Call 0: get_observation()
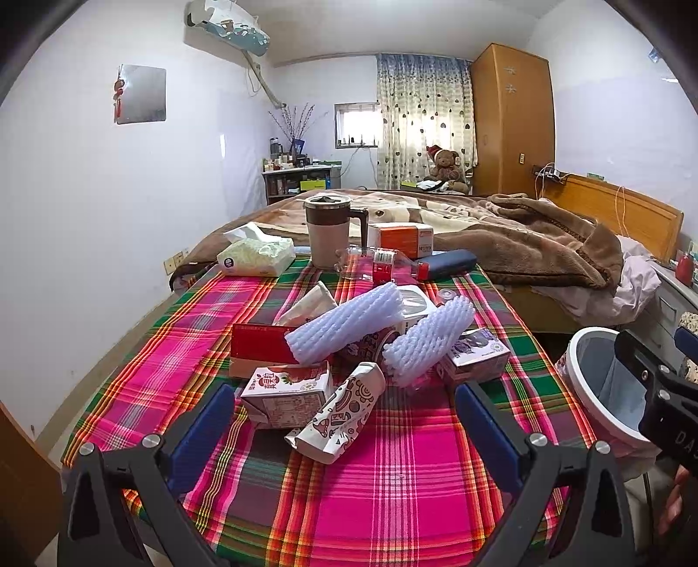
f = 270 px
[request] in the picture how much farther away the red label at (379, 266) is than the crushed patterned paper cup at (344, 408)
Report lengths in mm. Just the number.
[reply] 238
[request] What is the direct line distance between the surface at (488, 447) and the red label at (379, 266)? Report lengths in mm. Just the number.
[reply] 366
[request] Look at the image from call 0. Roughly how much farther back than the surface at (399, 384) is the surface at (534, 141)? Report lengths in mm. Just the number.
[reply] 1252
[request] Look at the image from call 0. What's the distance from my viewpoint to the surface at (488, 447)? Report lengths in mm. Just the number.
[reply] 75
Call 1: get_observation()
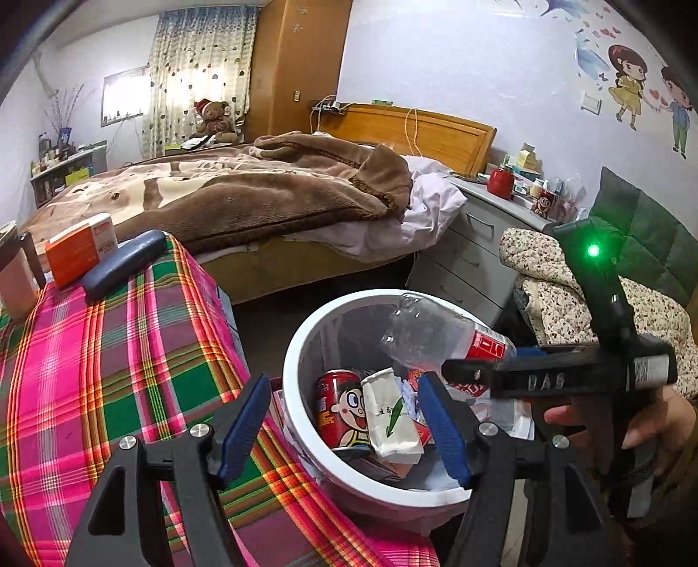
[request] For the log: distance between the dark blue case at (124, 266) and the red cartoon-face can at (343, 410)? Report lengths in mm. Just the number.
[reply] 323
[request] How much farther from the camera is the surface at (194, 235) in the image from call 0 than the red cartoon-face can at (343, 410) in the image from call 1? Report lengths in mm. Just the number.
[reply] 1313
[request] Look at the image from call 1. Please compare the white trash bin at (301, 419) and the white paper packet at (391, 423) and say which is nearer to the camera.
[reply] white trash bin
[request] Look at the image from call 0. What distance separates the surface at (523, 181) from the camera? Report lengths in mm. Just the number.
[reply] 1654
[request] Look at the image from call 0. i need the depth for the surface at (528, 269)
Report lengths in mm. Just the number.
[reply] 666
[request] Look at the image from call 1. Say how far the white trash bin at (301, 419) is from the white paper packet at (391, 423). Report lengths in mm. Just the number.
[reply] 81
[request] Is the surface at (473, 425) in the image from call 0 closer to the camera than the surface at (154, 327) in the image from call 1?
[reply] Yes.
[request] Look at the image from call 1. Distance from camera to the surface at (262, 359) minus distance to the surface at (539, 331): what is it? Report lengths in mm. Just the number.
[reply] 398
